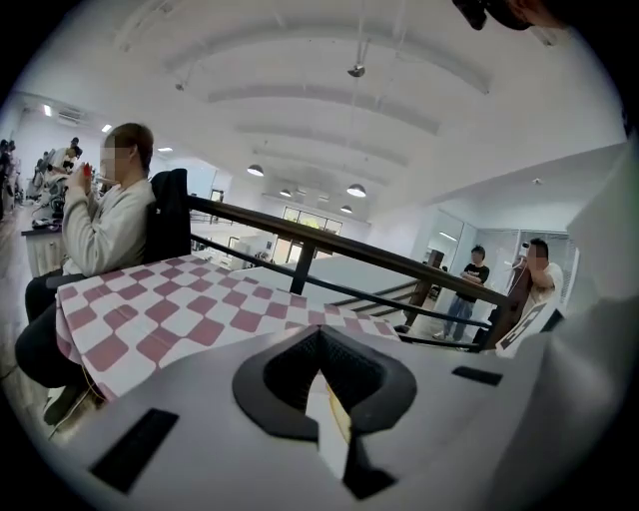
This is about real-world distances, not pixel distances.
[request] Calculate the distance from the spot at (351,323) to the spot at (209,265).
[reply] Approximately 0.63 m.
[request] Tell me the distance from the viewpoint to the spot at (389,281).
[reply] Approximately 1.97 m.
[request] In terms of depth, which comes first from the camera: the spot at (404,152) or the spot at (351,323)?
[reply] The spot at (351,323).
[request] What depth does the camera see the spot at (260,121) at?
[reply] Approximately 3.19 m.
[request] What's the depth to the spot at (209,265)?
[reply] Approximately 0.58 m.
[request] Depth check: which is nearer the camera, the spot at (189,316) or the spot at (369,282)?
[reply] The spot at (189,316).
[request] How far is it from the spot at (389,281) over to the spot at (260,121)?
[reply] Approximately 4.96 m.
